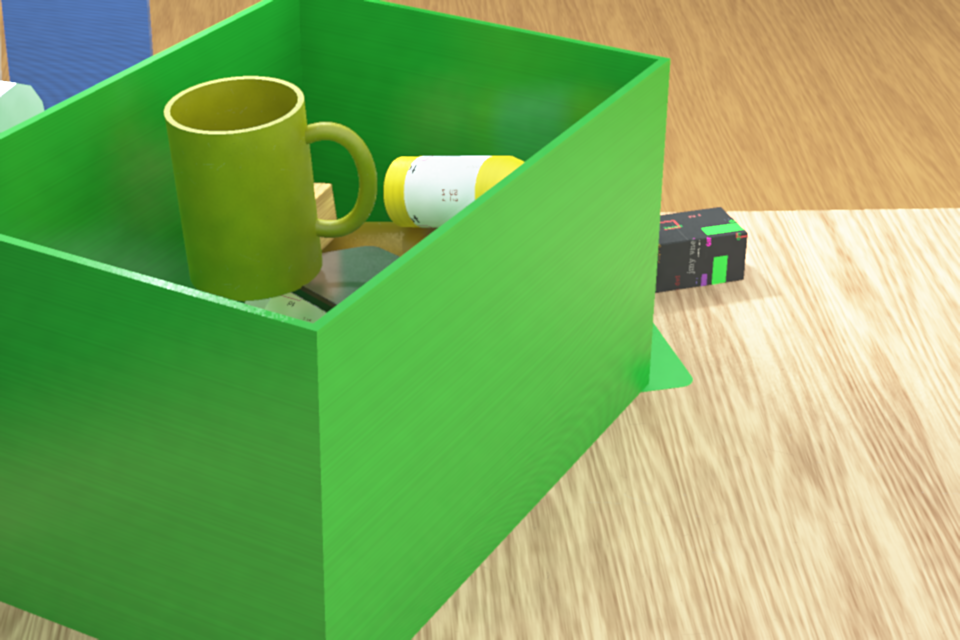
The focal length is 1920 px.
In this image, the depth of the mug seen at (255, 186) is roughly 1.046 metres.
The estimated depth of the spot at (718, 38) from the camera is 3.992 metres.
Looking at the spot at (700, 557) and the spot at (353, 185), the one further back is the spot at (353, 185).
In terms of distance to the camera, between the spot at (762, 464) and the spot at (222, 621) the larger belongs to the spot at (762, 464).
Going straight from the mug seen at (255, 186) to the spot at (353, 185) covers 0.225 metres.
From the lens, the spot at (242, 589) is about 0.919 metres away.
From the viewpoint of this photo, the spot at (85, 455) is 0.933 metres away.
